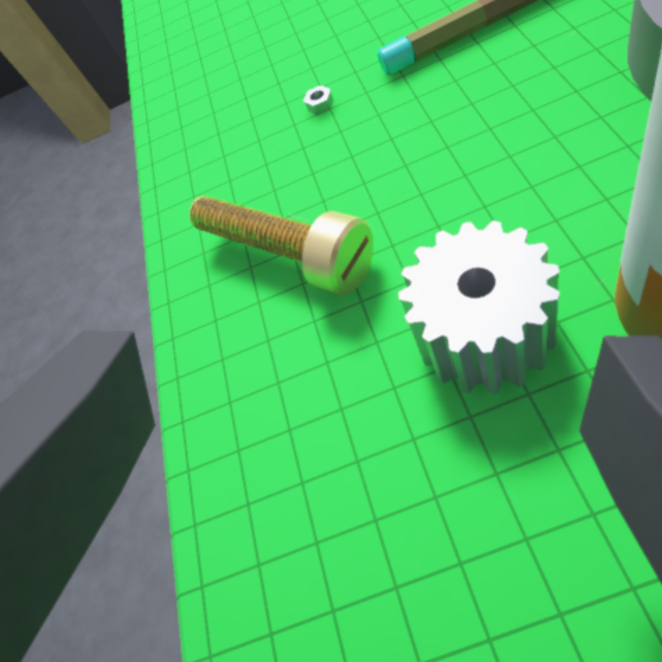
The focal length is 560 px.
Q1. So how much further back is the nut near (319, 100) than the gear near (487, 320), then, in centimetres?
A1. About 8.9 centimeters.

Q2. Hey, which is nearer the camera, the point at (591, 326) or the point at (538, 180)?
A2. The point at (591, 326).

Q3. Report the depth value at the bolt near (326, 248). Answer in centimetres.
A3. About 15.4 centimeters.

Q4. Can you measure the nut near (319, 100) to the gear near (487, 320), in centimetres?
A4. About 13.0 centimeters.

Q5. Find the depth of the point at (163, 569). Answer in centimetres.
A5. About 111.2 centimeters.

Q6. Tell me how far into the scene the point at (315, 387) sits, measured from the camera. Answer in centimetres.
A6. About 15.8 centimeters.

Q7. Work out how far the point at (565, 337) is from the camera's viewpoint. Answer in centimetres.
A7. About 14.3 centimeters.

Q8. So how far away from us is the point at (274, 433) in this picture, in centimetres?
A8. About 15.5 centimeters.

